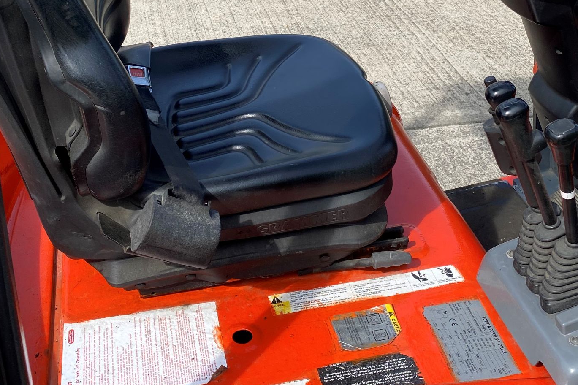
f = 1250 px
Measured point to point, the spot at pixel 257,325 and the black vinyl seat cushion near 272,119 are 39 cm apart.
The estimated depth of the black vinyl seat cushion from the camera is 208 cm.
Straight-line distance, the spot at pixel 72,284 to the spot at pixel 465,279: 61 cm.
